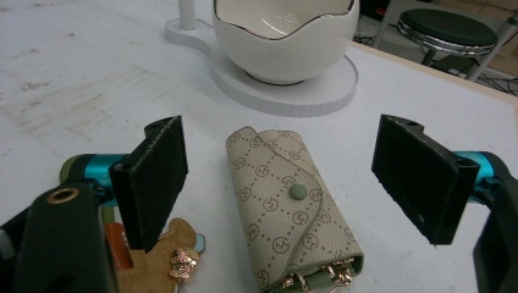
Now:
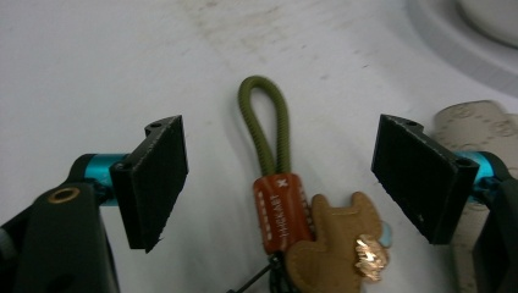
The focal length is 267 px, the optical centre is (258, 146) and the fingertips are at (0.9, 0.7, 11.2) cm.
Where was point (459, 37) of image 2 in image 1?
[242, 85]
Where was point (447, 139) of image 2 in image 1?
[230, 159]
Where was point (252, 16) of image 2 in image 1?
[78, 106]
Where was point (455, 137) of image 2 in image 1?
[232, 156]
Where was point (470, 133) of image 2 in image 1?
[239, 150]
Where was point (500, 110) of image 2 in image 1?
[254, 131]
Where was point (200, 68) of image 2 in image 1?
[26, 162]
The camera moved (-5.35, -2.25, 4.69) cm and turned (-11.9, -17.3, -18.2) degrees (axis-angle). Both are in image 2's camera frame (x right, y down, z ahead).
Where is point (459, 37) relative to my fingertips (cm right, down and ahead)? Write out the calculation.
Same point in image 1: (242, 85)
Lens distortion: small
Corrected for the turn = (242, 85) rotated by (11.9, 17.3, 18.2) degrees = (357, 31)
Parallax in x = 357 - 459 = -102 px
Pixels from centre = 357 - 258 = 99 px
Depth = (focal length × move right - pixels from centre × move ahead) / parallax = (267 × (-5.35) - 99 × 4.69) / (-102) = (-1428.45 - 464.31) / (-102) = -1892.76 / (-102) = 18.6 cm
Right of the camera ≈ 14.2 cm
Down from the camera ≈ -7.7 cm
From the fingertips = (right, down, depth) - fingertips = (14.2, -7.7, 18.6) - (0.9, 0.7, 11.2) = (13.3, -8.4, 7.4) cm
Between the fingers? no
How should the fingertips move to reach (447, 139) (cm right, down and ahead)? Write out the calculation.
Same point in image 1: (230, 159)
Lens distortion: small
Corrected for the turn = (230, 159) rotated by (11.9, 17.3, 18.2) degrees = (317, 107)
Parallax in x = 317 - 447 = -130 px
Pixels from centre = 317 - 258 = 59 px
Depth = (focal length × move right - pixels from centre × move ahead) / parallax = (267 × (-5.35) - 59 × 4.69) / (-130) = (-1428.45 - 276.71) / (-130) = -1705.16 / (-130) = 13.1 cm
Right of the camera ≈ 9.4 cm
Down from the camera ≈ -0.3 cm
From the fingertips = (right, down, depth) - fingertips = (9.4, -0.3, 13.1) - (0.9, 0.7, 11.2) = (8.5, -1.0, 1.9) cm
Between the fingers? no
